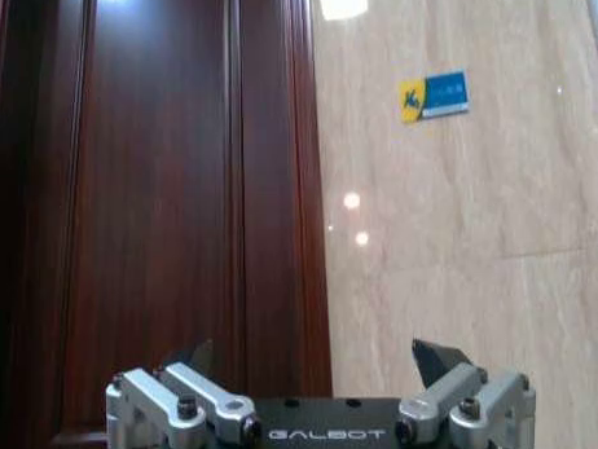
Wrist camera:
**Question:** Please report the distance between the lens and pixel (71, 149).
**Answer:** Approximately 102.4 cm

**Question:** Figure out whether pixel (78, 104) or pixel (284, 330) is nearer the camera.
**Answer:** Pixel (284, 330)

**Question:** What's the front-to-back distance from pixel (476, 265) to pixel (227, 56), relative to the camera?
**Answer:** Approximately 25.9 cm

